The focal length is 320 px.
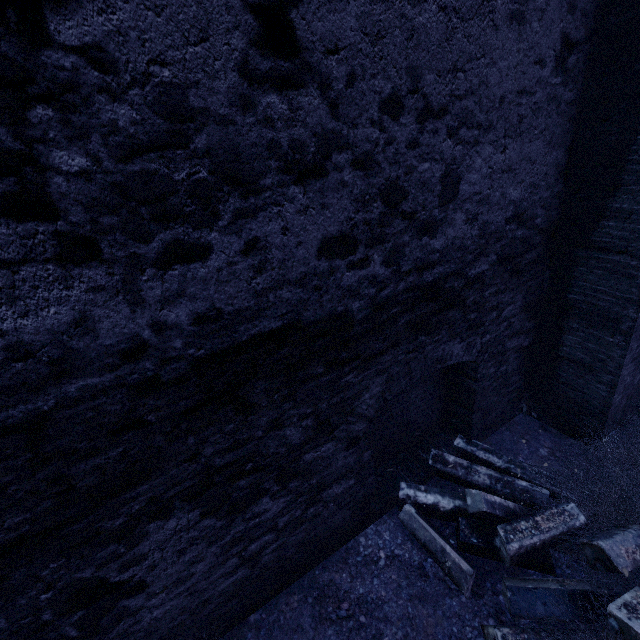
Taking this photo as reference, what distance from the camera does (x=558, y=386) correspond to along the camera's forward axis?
3760 mm

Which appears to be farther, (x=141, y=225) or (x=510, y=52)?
(x=510, y=52)

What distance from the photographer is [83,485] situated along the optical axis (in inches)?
63.5

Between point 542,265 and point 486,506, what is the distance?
241 cm

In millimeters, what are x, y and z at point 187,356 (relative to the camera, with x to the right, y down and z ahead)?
(-695, 192, 1680)

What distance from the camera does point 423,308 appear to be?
8.36 feet

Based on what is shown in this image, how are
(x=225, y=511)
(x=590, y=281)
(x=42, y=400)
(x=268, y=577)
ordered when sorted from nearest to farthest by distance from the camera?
(x=42, y=400) → (x=225, y=511) → (x=268, y=577) → (x=590, y=281)

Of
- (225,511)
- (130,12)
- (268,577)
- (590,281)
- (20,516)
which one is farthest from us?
(590,281)

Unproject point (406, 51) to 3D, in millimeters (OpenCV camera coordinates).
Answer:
(480, -1490, 1775)

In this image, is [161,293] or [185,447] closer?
[161,293]

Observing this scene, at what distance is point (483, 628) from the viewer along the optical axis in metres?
2.37

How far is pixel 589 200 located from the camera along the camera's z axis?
2.97 meters

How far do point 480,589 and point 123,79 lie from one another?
157 inches

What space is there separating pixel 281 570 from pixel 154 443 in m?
1.79

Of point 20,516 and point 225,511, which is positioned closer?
point 20,516

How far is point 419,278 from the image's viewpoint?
7.92ft

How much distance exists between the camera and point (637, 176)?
2633 millimetres

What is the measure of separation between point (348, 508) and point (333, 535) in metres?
0.29

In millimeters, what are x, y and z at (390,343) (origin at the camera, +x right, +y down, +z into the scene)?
(546, 182, 2477)

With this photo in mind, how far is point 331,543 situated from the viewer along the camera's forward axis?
293 cm

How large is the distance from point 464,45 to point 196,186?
1.87 m

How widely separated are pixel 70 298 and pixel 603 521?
4.20 meters

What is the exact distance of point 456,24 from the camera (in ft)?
6.19
